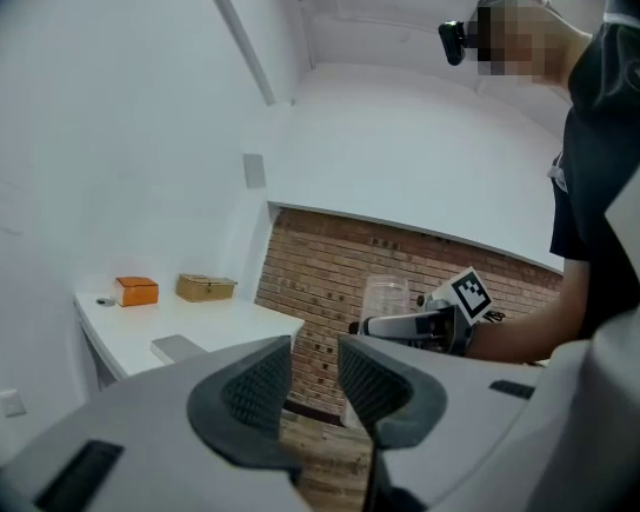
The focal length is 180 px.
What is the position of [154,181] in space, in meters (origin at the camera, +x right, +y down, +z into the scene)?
(-0.625, -0.281, 0.494)

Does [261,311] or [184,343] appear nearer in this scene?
[184,343]

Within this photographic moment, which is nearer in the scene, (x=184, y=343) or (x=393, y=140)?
(x=184, y=343)

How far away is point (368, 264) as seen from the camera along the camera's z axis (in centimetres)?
110.1

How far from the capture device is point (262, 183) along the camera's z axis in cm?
103.9

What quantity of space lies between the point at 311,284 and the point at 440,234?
860 mm

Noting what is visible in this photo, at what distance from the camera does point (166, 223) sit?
23.44 inches

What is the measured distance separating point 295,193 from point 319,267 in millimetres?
497

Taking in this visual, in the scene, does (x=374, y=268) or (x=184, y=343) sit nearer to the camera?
(x=184, y=343)

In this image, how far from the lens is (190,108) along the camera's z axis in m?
0.51

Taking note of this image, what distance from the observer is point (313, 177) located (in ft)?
3.53

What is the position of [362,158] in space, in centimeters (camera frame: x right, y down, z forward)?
(27.8, -62.7, 104.3)

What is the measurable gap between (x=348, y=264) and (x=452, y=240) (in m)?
0.72

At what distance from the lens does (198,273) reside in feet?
2.73

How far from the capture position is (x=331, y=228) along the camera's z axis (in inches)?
46.01

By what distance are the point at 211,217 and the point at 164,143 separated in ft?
1.44

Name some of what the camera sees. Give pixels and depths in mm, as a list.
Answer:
- cup (384,304): 239 mm

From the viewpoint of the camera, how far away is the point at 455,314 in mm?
186
